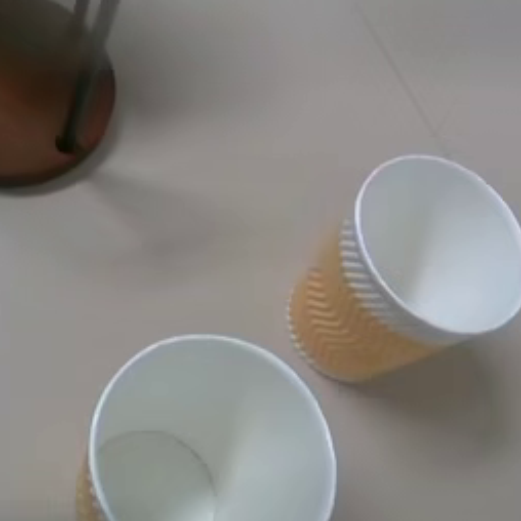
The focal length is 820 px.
How wide does the paper cup at pixel (423, 273) measure, in cm? Reply in plain English. For the paper cup at pixel (423, 273), the width is 6.8 cm.
The length of the paper cup at pixel (423, 273) is what, in cm? Reply in plain English. The actual length of the paper cup at pixel (423, 273) is close to 10.0 cm.
